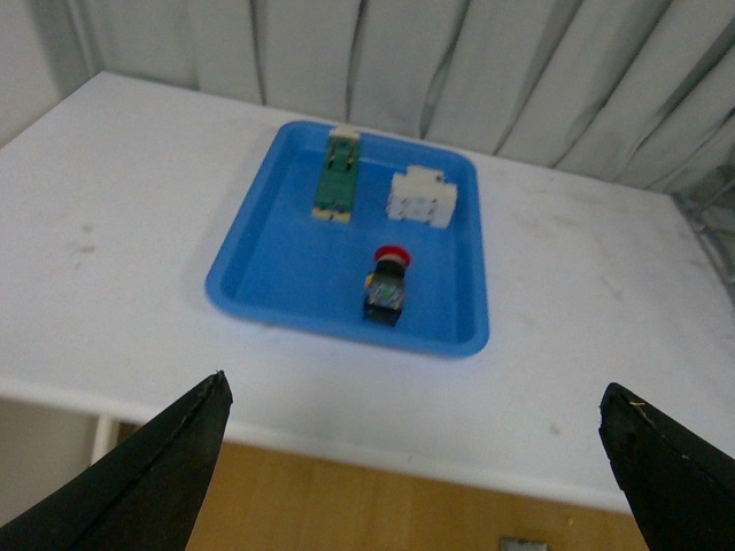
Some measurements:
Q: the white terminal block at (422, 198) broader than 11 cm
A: No.
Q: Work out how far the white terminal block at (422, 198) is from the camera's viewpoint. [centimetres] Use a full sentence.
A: The white terminal block at (422, 198) lies at roughly 51.5 cm from the camera.
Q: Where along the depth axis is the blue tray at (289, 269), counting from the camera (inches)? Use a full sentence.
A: In this image, the depth of the blue tray at (289, 269) is roughly 18.3 in.
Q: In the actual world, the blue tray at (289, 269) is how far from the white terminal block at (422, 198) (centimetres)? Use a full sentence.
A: The white terminal block at (422, 198) lies at a distance from the blue tray at (289, 269) of about 16.9 cm.
